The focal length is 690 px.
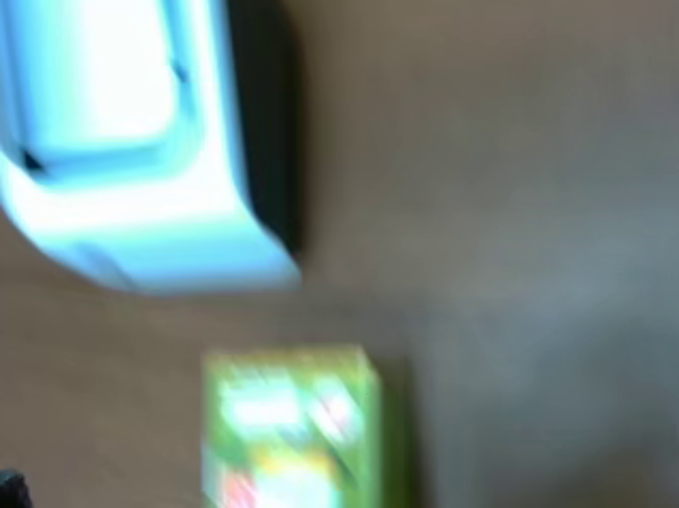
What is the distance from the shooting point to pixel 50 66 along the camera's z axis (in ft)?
0.723

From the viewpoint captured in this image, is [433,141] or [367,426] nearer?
[367,426]

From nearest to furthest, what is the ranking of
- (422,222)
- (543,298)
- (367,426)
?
(367,426)
(543,298)
(422,222)

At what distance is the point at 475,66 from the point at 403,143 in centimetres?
3.7

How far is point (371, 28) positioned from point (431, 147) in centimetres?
5.6

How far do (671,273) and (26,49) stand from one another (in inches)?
8.42

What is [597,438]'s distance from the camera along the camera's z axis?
20.5 cm

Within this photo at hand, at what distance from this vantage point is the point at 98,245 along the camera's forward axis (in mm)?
240

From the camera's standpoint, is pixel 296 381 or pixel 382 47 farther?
pixel 382 47

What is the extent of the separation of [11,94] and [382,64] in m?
0.128

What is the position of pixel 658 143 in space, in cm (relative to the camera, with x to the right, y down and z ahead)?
(10.2, -3.5, 21.5)

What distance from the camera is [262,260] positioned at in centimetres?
25.2

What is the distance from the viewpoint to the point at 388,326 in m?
0.238

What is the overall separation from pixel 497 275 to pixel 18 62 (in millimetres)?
170

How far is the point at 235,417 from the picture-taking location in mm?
213

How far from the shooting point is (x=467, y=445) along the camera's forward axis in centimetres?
22.0

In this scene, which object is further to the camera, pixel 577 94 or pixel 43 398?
pixel 43 398

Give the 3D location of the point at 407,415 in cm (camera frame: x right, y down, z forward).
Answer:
(2.3, 5.4, 22.9)

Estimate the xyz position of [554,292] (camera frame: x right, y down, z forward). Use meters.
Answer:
(0.069, 0.012, 0.219)

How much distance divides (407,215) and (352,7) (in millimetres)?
89

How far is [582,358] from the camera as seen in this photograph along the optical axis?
0.212 meters

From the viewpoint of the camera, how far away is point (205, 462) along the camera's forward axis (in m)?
0.254

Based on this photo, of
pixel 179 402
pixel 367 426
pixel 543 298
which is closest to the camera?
pixel 367 426
